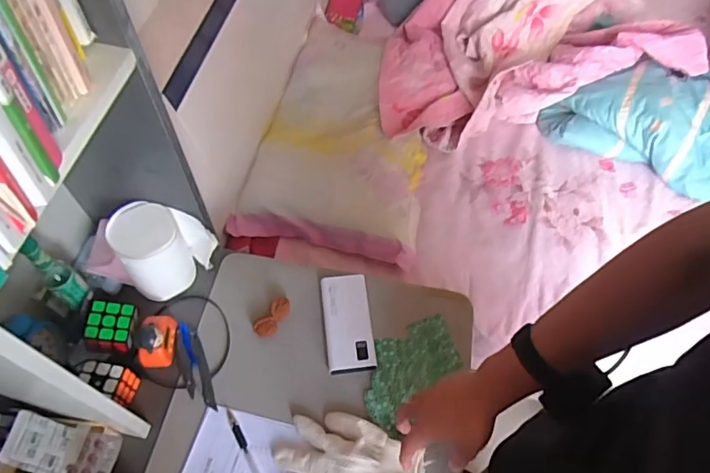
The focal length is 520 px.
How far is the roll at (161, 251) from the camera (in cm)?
74.4
